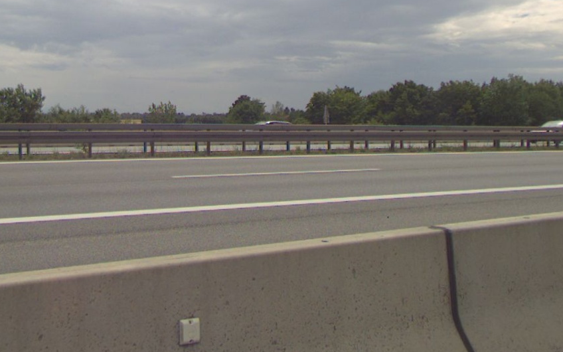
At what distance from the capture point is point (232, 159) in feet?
54.6

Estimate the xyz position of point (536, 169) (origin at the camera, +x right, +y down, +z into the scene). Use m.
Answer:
(5.87, -0.21, 17.10)

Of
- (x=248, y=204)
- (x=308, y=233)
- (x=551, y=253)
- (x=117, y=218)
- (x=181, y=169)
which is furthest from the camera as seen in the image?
(x=181, y=169)

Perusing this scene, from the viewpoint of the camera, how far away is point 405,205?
34.5 feet

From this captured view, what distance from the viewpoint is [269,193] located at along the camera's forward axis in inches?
433

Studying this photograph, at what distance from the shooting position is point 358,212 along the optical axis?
9496 millimetres

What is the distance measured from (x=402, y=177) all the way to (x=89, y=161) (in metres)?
6.83

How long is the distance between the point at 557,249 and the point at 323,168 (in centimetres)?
1077

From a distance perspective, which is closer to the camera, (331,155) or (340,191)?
(340,191)

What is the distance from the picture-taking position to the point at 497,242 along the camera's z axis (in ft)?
14.3

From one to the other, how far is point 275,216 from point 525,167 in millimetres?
11023

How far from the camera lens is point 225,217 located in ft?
28.6

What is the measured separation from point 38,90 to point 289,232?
46387mm

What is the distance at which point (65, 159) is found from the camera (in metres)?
15.0

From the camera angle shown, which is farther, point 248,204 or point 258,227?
point 248,204

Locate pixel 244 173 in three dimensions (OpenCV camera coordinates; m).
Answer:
(-0.79, -0.04, 13.73)

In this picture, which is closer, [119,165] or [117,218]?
[117,218]

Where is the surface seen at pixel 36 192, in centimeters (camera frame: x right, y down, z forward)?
(-390, 28, 1005)

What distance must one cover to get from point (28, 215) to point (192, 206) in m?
2.37

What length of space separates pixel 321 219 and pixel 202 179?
14.2 feet

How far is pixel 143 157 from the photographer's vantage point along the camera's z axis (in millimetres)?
16122

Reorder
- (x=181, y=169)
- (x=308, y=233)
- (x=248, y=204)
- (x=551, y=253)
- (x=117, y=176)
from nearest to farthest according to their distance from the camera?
(x=551, y=253) < (x=308, y=233) < (x=248, y=204) < (x=117, y=176) < (x=181, y=169)

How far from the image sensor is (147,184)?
11.2 meters
